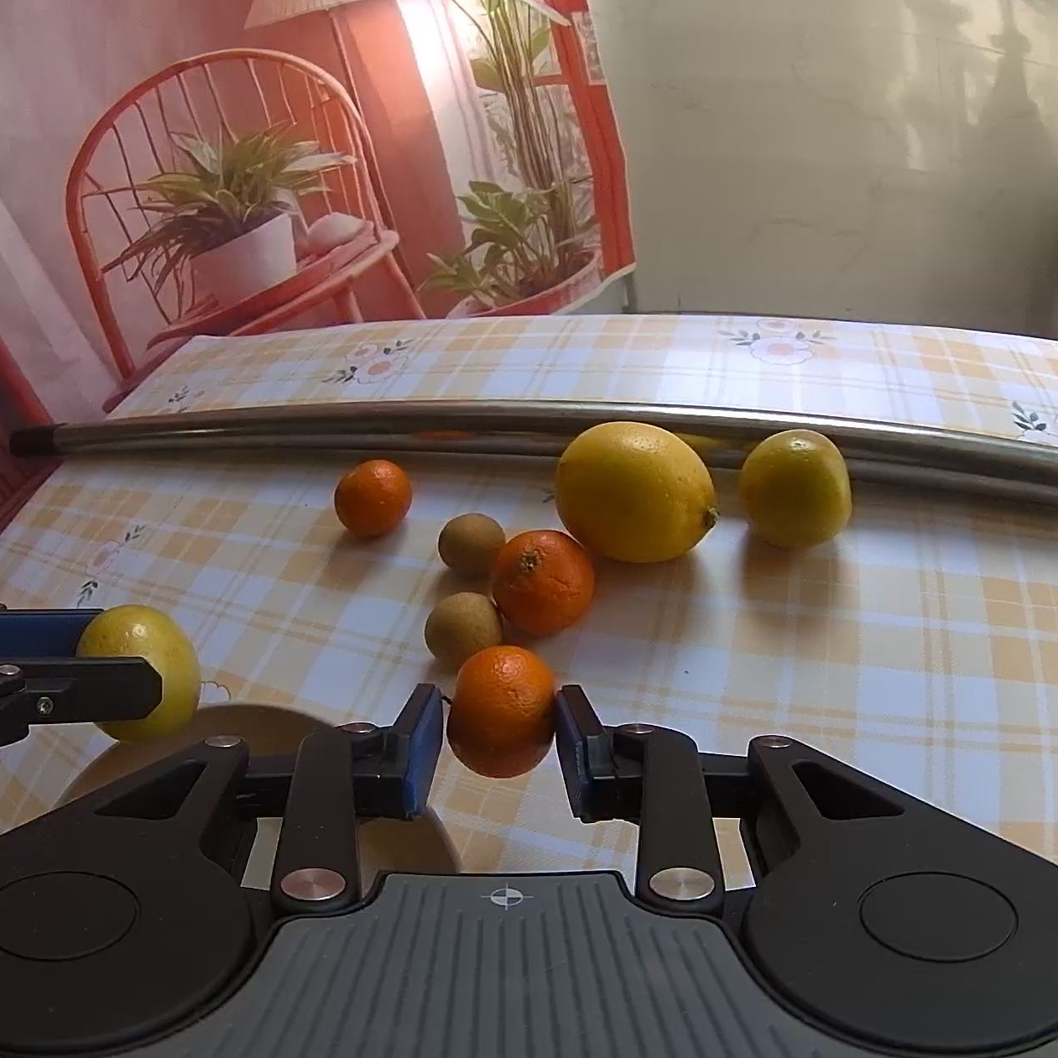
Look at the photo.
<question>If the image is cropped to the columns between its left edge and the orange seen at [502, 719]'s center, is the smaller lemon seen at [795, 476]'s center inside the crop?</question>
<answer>no</answer>
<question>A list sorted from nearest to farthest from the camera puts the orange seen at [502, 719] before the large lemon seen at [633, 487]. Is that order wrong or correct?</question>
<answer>correct</answer>
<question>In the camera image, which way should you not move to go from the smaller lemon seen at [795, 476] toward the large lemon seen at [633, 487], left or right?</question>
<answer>right</answer>
